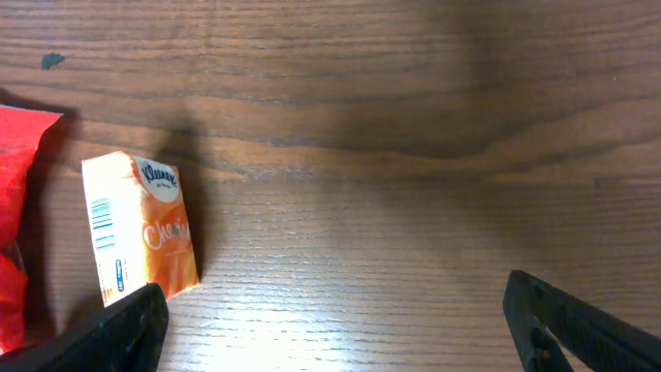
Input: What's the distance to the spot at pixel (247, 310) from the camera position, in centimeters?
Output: ~19.6 cm.
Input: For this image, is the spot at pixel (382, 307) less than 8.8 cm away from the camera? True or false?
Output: False.
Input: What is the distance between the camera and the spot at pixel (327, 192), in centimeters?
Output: ~19.8 cm.
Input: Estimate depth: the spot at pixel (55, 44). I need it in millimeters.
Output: ~219 mm.
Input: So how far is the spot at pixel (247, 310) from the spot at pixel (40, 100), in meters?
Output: ~0.191 m.
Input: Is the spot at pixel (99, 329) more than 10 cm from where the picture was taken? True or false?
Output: False.
